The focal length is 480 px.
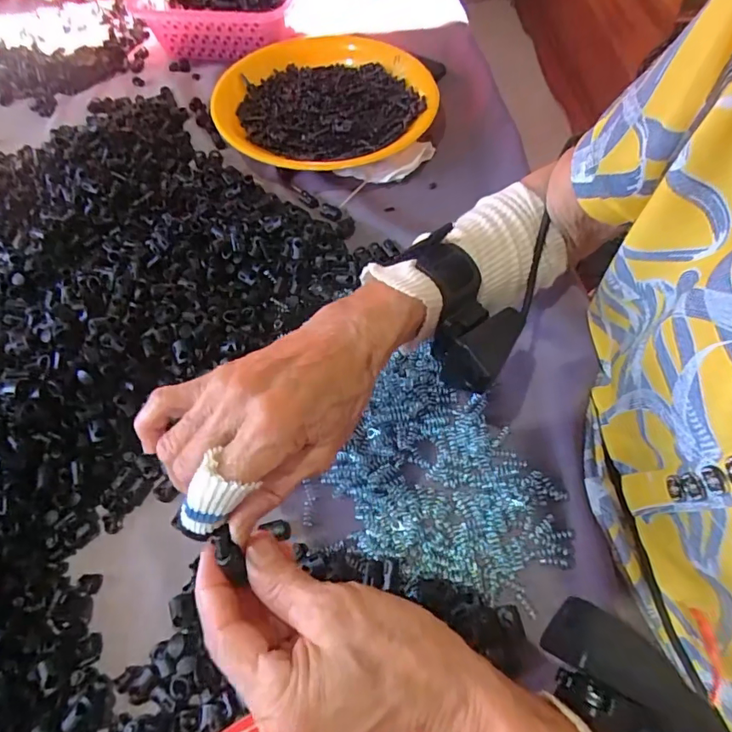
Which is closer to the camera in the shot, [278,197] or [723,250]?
[723,250]

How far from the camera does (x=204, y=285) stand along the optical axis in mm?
415

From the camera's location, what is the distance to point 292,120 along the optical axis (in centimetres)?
50.6

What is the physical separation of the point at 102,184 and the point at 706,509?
546mm

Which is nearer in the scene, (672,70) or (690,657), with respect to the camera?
(672,70)

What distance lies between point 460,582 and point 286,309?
25.2 centimetres

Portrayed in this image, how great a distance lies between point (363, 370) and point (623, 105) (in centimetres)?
20.2

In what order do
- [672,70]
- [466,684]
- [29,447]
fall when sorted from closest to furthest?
[466,684] < [672,70] < [29,447]

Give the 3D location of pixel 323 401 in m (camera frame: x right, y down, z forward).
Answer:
(-0.020, 0.016, 0.222)

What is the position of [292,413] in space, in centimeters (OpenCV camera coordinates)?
(-3.3, 2.0, 21.1)

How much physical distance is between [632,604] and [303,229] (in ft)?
1.229

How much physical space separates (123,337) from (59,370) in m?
0.053

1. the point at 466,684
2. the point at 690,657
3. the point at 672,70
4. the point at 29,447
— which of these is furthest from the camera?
the point at 29,447

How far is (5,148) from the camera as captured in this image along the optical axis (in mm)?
552

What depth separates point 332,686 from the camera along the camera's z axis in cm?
18.8

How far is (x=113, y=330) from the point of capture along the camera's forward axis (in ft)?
1.210

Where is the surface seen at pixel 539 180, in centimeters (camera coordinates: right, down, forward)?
(12.4, -13.5, 34.9)

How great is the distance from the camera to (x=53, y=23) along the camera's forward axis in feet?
2.099

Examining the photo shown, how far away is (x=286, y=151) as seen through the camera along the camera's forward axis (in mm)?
500

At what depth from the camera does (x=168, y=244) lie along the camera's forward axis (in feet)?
1.432

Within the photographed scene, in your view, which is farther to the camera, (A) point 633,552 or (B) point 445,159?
(B) point 445,159

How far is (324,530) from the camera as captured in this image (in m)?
0.354

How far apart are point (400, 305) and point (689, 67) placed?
17.1cm
